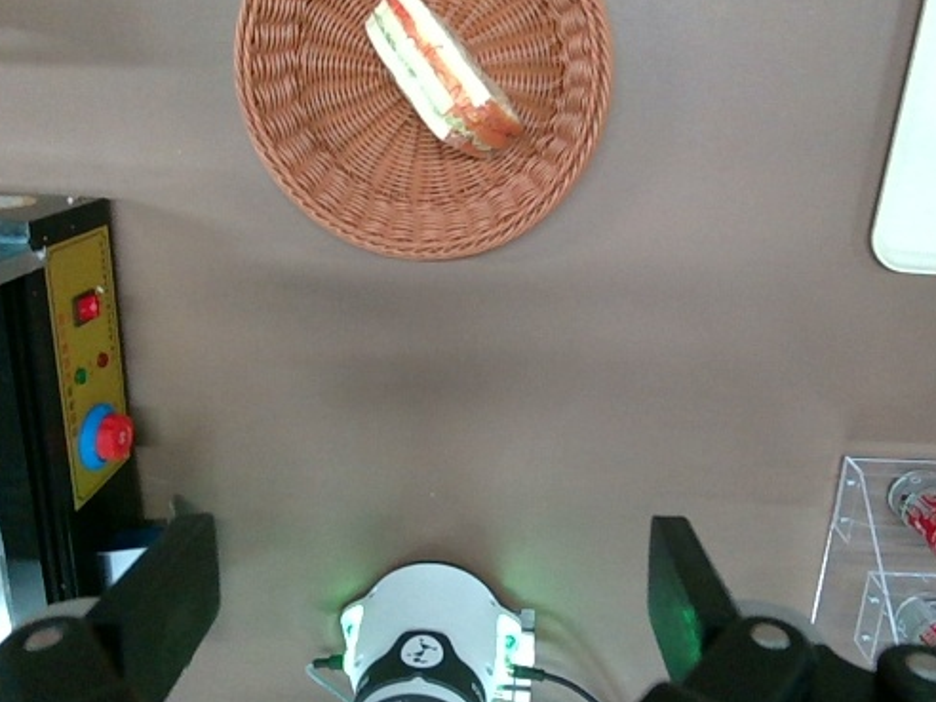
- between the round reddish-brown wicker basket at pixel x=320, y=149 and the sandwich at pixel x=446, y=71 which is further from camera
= round reddish-brown wicker basket
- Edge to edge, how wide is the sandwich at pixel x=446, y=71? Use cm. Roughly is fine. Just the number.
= 5
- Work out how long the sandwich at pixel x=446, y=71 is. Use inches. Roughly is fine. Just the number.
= 6
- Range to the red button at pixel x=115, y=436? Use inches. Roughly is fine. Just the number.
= 26
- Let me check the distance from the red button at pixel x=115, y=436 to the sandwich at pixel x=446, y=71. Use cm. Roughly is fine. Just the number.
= 43
